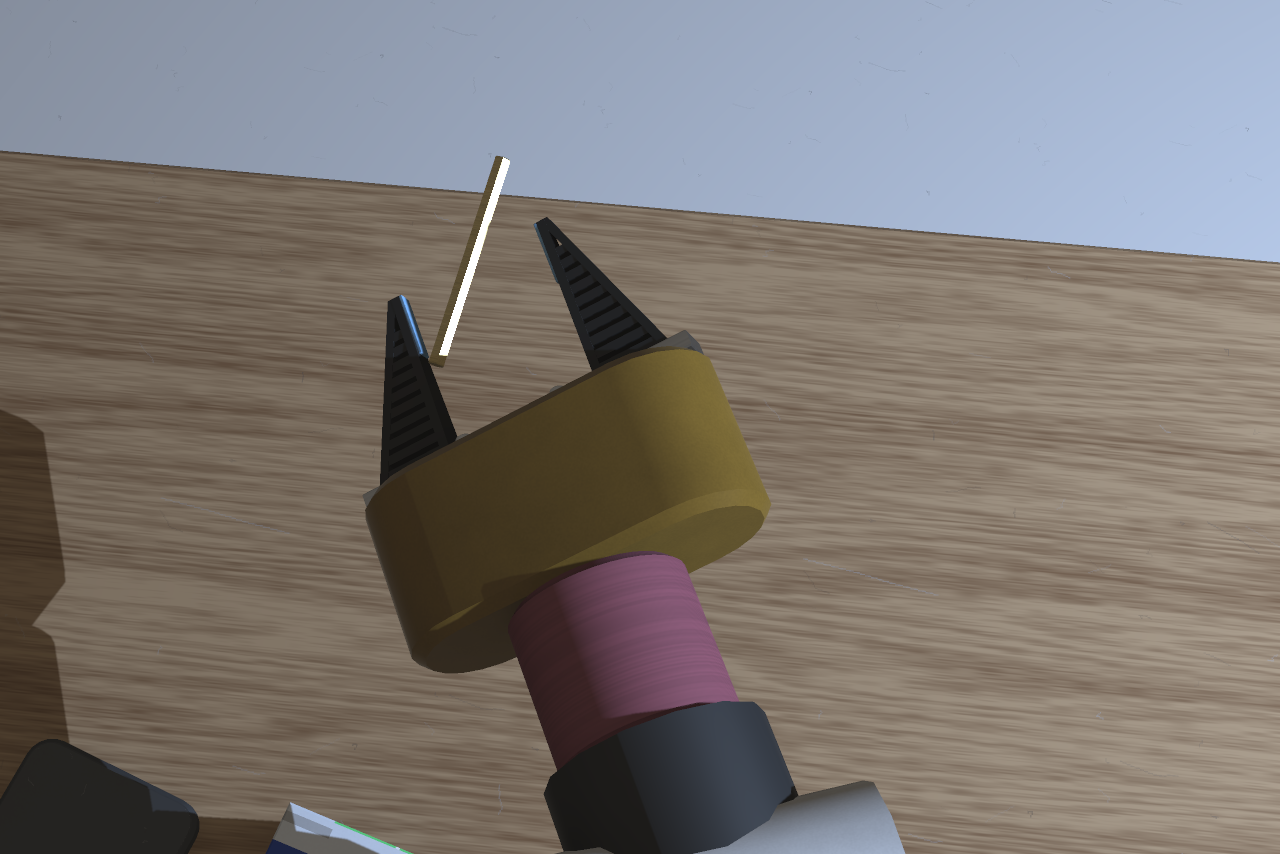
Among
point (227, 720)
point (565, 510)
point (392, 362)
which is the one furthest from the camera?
point (227, 720)

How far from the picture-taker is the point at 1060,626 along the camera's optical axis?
0.806m

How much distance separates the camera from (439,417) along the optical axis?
2.260ft

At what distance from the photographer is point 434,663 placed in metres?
0.664

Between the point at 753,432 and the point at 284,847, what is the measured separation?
0.796 ft

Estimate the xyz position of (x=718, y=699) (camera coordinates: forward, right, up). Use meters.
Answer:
(0.622, 0.023, -0.080)

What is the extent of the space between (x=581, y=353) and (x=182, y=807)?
23.4 centimetres

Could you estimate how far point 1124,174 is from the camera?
1.655 m

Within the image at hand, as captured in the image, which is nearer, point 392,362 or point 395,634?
point 392,362

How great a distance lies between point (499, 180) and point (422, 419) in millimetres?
86

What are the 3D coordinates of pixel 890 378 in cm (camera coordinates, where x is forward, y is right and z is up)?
(84.4, 10.0, 1.9)

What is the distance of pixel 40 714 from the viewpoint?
79.8 cm

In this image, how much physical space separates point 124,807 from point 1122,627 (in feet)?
1.244

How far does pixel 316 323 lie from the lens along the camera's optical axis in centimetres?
85.5

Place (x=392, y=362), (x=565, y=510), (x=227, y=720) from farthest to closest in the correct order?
(x=227, y=720), (x=392, y=362), (x=565, y=510)

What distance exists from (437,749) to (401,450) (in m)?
0.152

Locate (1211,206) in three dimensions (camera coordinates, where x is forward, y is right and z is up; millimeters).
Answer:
(1644, 444, 171)

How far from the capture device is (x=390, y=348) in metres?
0.705

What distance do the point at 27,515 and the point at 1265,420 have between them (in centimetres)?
48.7

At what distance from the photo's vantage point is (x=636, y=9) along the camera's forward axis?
5.621 feet

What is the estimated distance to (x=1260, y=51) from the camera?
169.4cm

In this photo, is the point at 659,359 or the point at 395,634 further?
the point at 395,634
